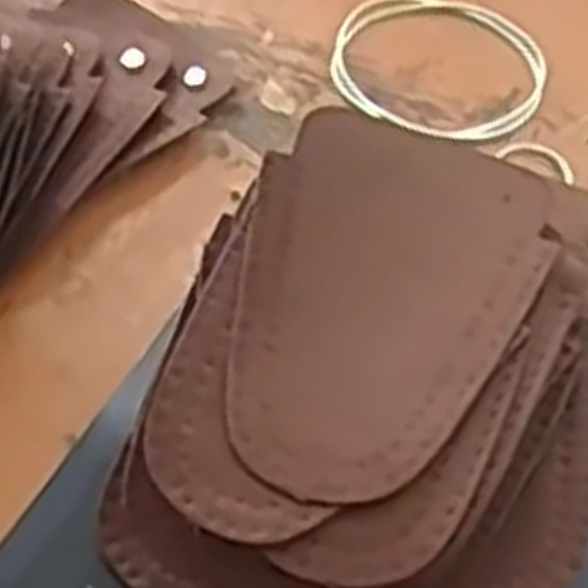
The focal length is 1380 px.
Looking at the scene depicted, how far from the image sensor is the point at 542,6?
1.796 ft

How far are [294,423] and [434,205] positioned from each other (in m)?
0.084

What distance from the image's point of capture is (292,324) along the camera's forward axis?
0.397 metres

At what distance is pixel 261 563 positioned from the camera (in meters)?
0.375

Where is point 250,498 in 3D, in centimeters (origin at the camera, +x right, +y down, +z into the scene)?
(-1.2, 5.6, 37.5)

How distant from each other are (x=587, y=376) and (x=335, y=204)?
0.299 ft

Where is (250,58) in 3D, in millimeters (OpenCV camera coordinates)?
(-16, -90, 529)

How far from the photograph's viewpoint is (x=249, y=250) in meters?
0.406

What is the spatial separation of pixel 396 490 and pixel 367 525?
0.041 feet

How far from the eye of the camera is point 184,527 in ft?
1.247

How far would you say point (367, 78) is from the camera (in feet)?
1.722

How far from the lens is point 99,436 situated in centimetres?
42.2

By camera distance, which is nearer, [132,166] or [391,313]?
[391,313]

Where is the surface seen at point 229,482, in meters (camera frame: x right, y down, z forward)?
(-0.018, 0.052, 0.377)

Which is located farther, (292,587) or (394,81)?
(394,81)

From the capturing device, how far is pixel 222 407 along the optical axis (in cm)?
38.6

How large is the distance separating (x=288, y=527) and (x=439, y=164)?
12.5 cm

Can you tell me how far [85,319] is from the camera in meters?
0.469

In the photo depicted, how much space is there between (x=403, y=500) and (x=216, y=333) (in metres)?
0.072

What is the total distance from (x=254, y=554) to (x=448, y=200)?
12.3cm
